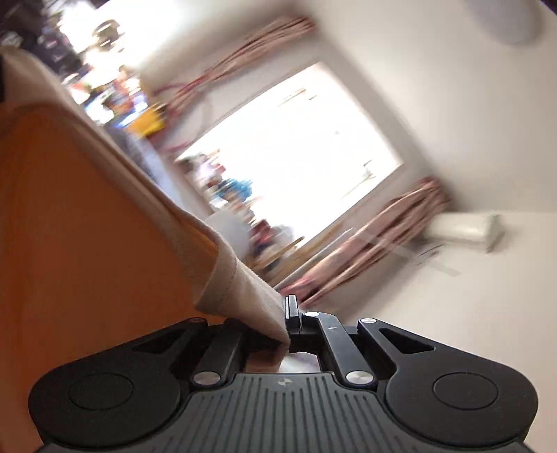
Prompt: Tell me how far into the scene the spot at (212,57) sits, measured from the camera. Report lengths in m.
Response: Approx. 2.16 m

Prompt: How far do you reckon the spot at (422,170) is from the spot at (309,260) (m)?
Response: Approx. 1.59 m

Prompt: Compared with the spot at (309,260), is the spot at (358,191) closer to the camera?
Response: No

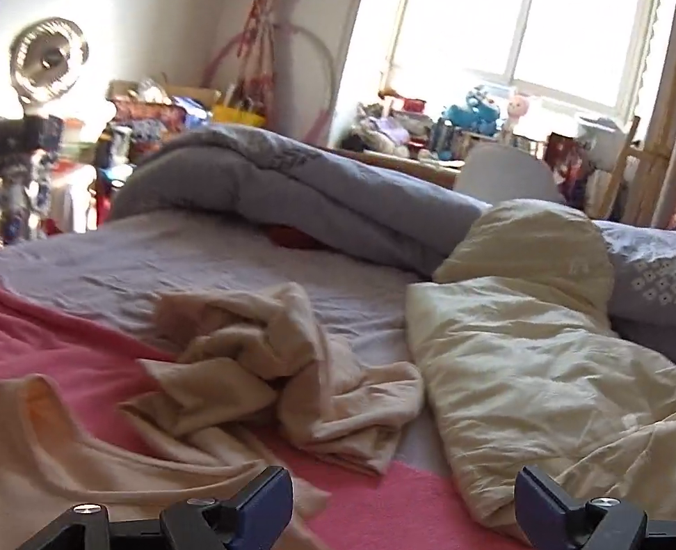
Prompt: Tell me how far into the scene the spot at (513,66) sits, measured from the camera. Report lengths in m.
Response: Approx. 2.71 m

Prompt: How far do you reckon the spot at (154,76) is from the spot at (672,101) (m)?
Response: Approx. 2.35 m

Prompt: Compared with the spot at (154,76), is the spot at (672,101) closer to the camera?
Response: Yes

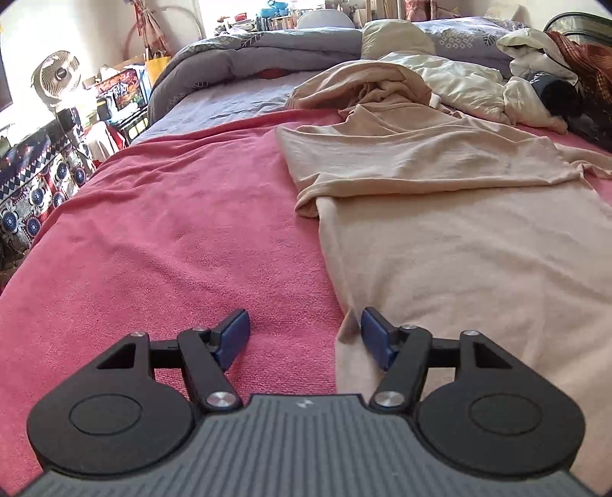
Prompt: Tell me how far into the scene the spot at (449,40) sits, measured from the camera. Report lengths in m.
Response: Approx. 0.74 m

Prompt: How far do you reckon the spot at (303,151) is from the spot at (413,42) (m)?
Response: Approx. 0.80 m

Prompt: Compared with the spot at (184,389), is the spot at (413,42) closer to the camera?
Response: No

